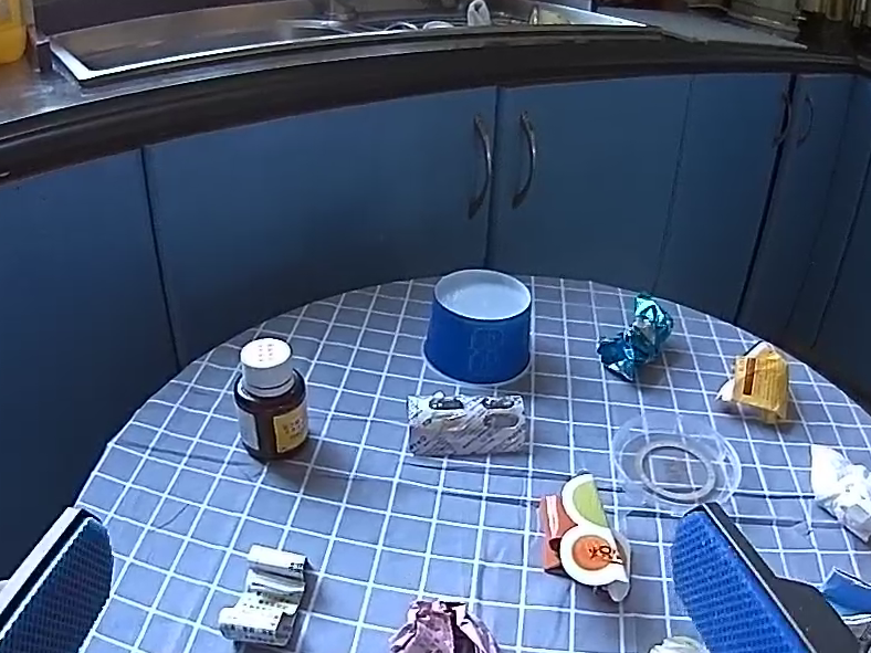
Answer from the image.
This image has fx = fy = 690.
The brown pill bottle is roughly 0.04 m across.
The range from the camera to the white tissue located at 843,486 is 0.36 m.
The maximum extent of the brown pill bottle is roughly 0.08 m.
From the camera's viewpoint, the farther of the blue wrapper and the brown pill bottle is the blue wrapper.
